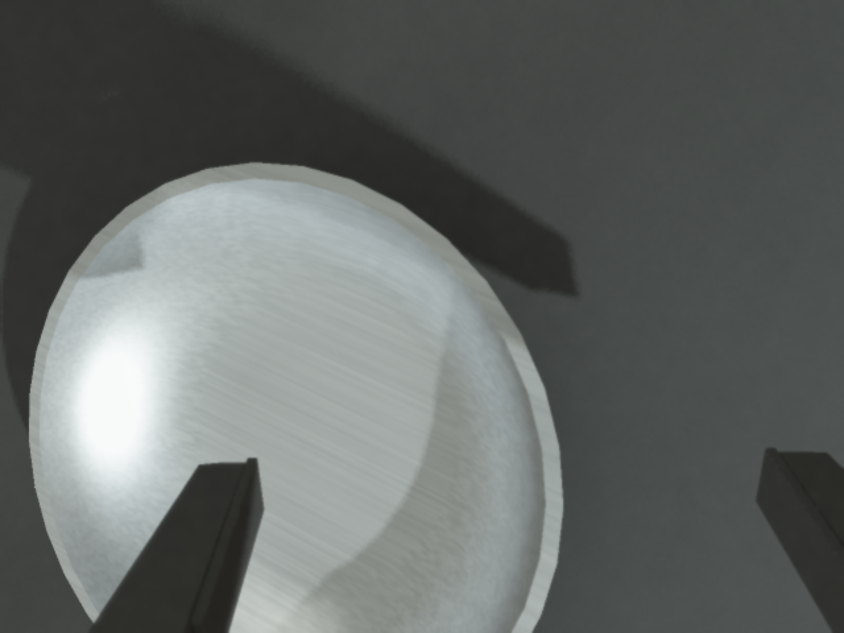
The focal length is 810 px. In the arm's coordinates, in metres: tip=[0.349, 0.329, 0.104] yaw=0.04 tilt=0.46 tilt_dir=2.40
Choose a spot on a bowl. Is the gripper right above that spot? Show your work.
Bowl: pixel (310, 387)
Spot straight below the gripper: (541, 439)
Gap right in the image ≈ -0.057 m
Gap up in the image ≈ 0.002 m
Image right, in the arm's axes = (cos(yaw), sin(yaw)) = (cos(0.04), sin(0.04)) = (0.999, 0.040)
Image up, in the arm's axes = (-sin(yaw), cos(yaw)) = (-0.040, 0.999)
Move = gap right × image right + gap up × image up = -0.057 × (0.999, 0.040) + 0.002 × (-0.040, 0.999) = (-0.057, 0.000) m
Goal = tip + move = (0.349, 0.329) + (-0.057, 0.000) = (0.292, 0.329) m
Length of the move = √((-0.057)² + 0.000²) = 0.057 m
Lined up (within 0.02 m)? 0.057 ≥ 0.02, so no
